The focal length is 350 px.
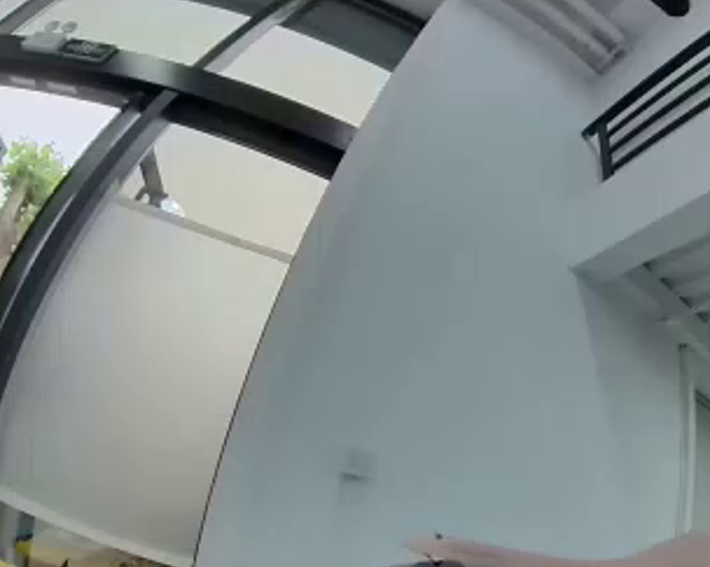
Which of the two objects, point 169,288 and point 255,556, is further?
point 169,288

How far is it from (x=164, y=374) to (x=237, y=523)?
668 mm

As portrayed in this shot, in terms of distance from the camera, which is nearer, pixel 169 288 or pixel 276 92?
pixel 169 288

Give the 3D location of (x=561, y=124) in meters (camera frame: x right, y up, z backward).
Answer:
(1.353, 1.202, -2.244)

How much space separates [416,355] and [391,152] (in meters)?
0.88

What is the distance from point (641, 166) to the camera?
154.1cm

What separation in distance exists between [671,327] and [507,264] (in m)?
1.43

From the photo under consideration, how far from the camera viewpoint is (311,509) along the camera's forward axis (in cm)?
86.0

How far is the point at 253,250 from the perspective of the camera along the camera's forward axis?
1573mm

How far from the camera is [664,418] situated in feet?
4.76

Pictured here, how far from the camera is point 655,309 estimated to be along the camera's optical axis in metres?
1.70

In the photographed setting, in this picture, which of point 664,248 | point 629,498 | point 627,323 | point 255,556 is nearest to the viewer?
point 255,556

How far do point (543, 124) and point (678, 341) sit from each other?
175.2 cm

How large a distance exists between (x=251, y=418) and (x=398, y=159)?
3.808 ft

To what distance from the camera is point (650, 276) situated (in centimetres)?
172.4

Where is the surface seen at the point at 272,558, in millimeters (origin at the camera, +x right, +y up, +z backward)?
(-266, -713, -771)

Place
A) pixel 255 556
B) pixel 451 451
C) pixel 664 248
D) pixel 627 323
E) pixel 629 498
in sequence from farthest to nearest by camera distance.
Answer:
1. pixel 627 323
2. pixel 664 248
3. pixel 629 498
4. pixel 451 451
5. pixel 255 556

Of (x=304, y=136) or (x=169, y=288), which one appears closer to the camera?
(x=169, y=288)

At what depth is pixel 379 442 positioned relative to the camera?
99.6 centimetres

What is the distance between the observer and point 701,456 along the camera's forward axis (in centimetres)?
170.5

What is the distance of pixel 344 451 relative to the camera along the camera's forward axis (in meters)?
0.96

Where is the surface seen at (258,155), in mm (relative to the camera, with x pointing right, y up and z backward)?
(-488, 648, -1856)

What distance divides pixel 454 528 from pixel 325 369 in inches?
26.44
